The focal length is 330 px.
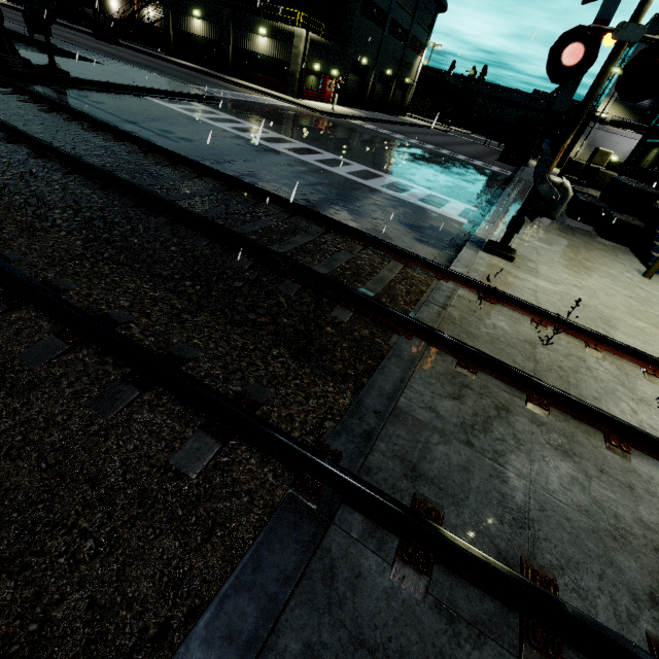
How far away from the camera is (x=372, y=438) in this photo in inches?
107

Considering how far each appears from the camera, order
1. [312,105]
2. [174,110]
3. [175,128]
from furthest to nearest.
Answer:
[312,105], [174,110], [175,128]

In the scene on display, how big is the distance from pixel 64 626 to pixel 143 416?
1194 millimetres

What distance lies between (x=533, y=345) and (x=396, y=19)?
51.4 metres

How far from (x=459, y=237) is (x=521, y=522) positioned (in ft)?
24.6

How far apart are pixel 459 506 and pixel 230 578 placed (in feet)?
5.40

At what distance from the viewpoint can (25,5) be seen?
36.3 feet

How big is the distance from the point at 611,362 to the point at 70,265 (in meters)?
7.22

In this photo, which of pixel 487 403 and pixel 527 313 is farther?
pixel 527 313

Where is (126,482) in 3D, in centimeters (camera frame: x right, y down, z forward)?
(-130, 97, 210)

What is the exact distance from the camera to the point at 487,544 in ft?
7.46

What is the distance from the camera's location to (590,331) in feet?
16.3

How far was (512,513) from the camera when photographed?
8.21 ft

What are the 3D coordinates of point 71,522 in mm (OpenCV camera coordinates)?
(-1467, 1098, 1874)

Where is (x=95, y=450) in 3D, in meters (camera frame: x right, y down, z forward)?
(-1.57, 0.81, 2.21)

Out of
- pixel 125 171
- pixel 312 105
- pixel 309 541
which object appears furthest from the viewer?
pixel 312 105

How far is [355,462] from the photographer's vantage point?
2496 mm

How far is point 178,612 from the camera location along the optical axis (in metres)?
1.68

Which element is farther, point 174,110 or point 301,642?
point 174,110

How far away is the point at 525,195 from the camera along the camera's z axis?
53.4 ft

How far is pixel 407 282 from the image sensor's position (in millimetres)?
5387

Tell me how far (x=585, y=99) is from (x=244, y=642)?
8.61 metres

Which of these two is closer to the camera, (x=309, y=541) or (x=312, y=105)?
(x=309, y=541)
